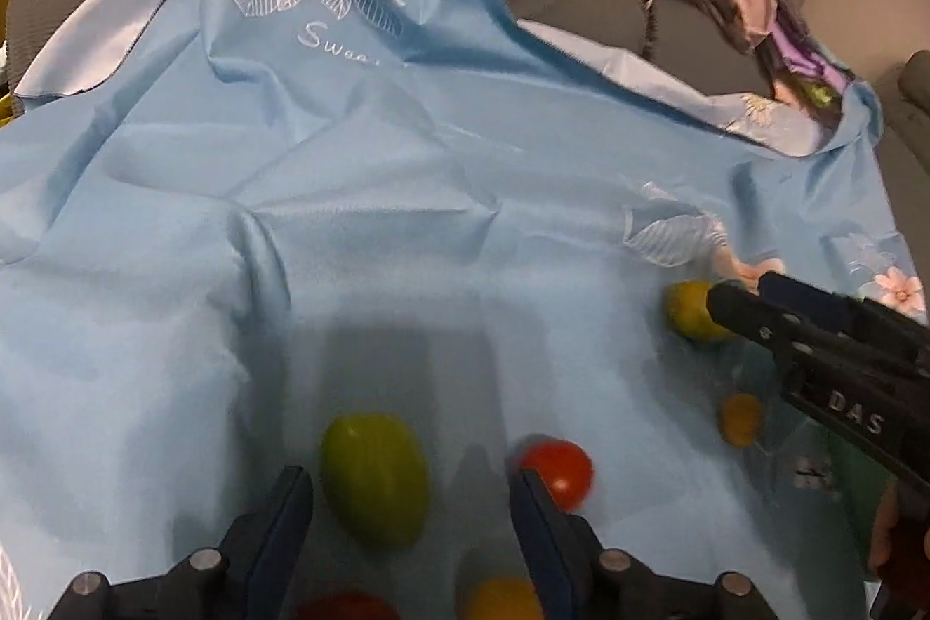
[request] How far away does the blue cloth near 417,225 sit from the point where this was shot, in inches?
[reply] Maybe 7.0 in.
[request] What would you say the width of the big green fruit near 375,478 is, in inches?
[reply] Probably around 1.2 in.
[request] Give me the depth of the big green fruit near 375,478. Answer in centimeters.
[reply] I'd say 11.7 cm.
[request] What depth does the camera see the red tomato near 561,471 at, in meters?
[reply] 0.137 m, roughly.
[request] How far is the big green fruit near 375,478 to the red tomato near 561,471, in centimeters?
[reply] About 6.3 cm, straight-line.
